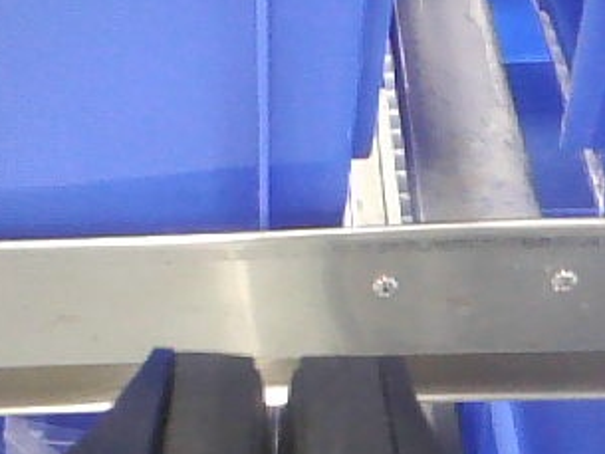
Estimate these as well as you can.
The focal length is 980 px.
Prompt: What depth would a depth sensor at the camera report for the point at <151, 227>?
Response: 30.6 cm

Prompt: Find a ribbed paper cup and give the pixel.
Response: no ribbed paper cup visible

Prompt: Say the depth of the point at <362, 2>.
Response: 25.3 cm

Prompt: Give the pixel coordinates of a steel rail.
Response: <530, 308>

Prompt: Find a blue bin wall and give the pixel.
Response: <36, 22>

